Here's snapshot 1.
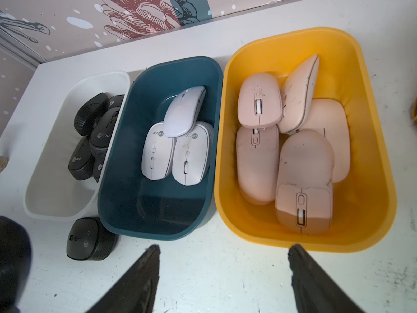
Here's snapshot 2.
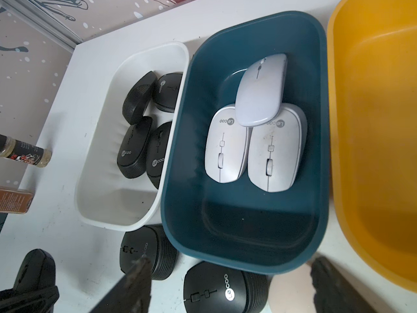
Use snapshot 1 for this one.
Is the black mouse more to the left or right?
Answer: left
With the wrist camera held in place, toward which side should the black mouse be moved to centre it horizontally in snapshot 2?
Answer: right
